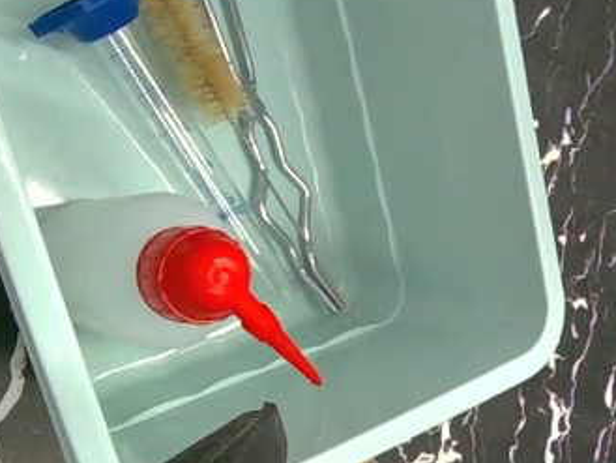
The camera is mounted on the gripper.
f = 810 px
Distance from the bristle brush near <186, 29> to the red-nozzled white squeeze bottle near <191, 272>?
17.0cm

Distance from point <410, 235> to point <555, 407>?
22.0cm

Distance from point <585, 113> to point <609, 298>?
13.8cm

